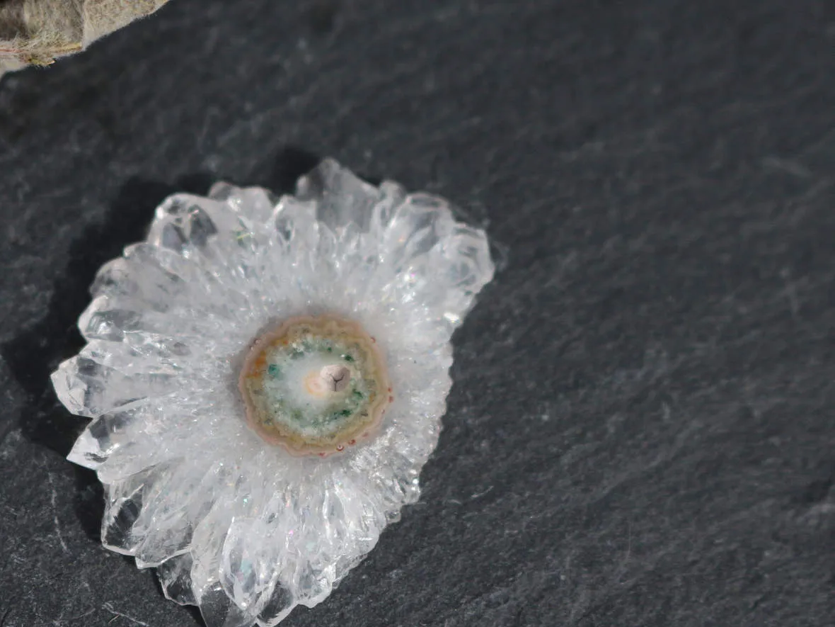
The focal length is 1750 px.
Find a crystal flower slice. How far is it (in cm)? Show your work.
Position in the image: (268, 385)
Endpoints: (162, 584), (383, 185)
Apparent size = sqrt((383 - 162)^2 + (584 - 185)^2) = 456 px
True size: about 3.8 cm
Distance from the camera = focal length * true size / apparent size = 1750 * 3.8 / 456 = 14.6 cm
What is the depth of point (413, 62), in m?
0.161
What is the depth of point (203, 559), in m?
0.144
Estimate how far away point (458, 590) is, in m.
0.152
